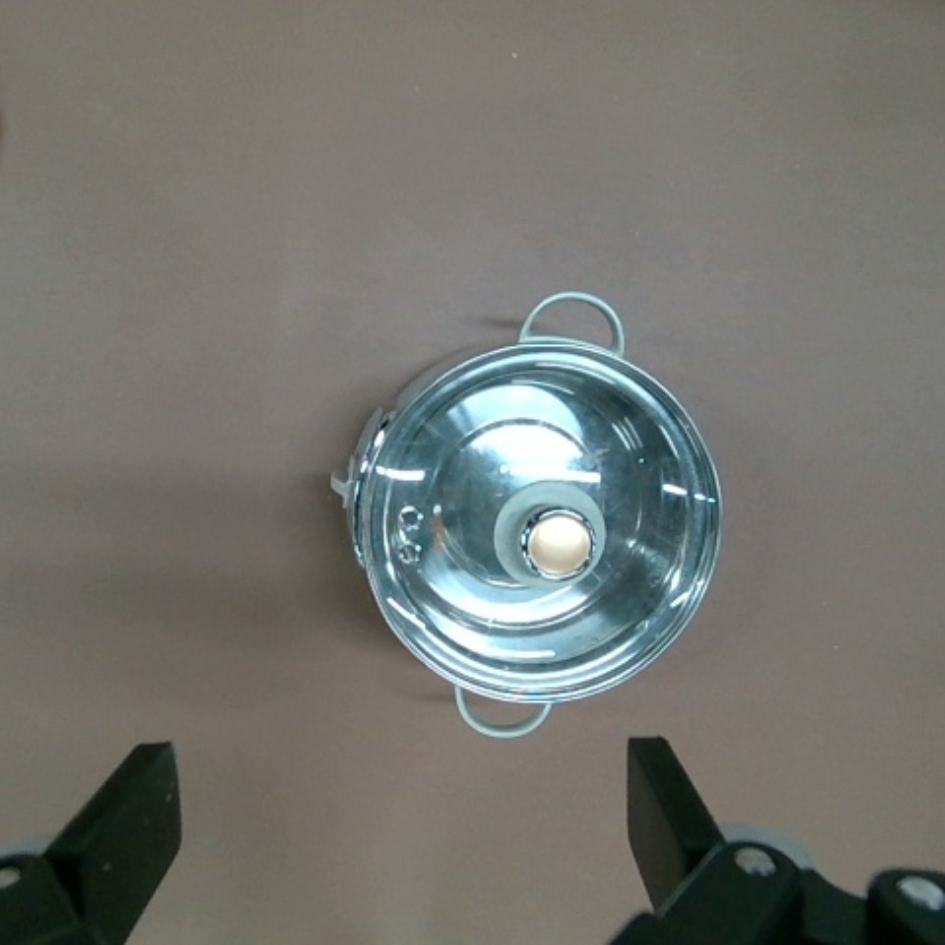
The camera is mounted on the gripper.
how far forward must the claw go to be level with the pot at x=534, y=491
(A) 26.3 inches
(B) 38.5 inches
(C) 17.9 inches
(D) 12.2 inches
(D) 12.2 inches
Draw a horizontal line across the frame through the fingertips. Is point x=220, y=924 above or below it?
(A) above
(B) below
(B) below
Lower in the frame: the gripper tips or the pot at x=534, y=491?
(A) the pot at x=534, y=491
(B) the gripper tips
(B) the gripper tips
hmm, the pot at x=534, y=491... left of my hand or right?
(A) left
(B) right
(B) right
